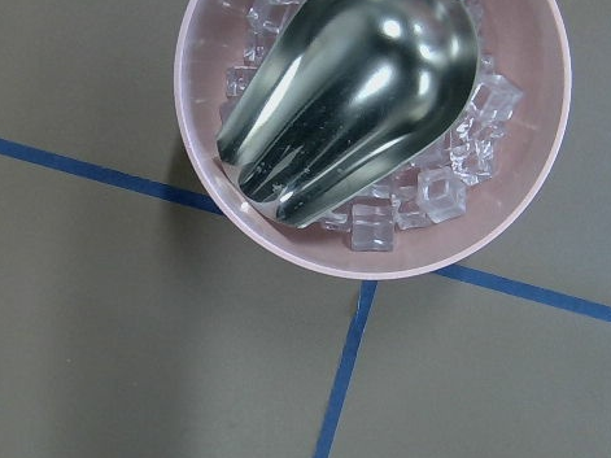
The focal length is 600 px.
[request] How far is pixel [422, 296] from me, looking through this camera? Answer in a sentence.
[reply] The camera is 40.7 centimeters from pixel [422, 296].
[request] I'd like to know the distance between pixel [367, 373] and pixel [433, 174]. Answer in a sentence.
[reply] They're about 14.1 centimeters apart.
[request] What's the depth of pixel [324, 369] in this frame? Tell me briefly.
[reply] 40.2 centimeters.
[request] How far away from the viewer does pixel [443, 378] sit? Tell me briefly.
[reply] Depth: 40.9 centimeters.
[request] Distance of pixel [433, 174] from camera < 85 centimeters?
[reply] yes
